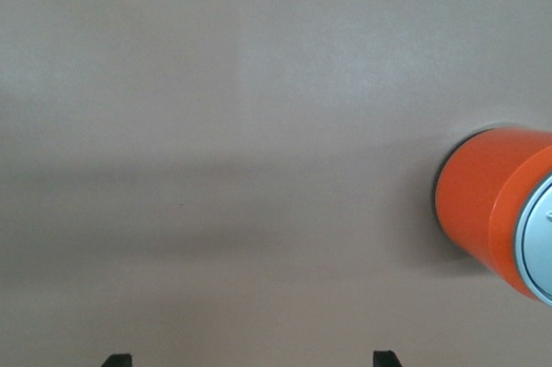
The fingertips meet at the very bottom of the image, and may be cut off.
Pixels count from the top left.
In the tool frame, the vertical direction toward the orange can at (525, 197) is up.
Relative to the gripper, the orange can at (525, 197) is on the right.
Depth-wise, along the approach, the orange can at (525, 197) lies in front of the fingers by 22.1 cm.
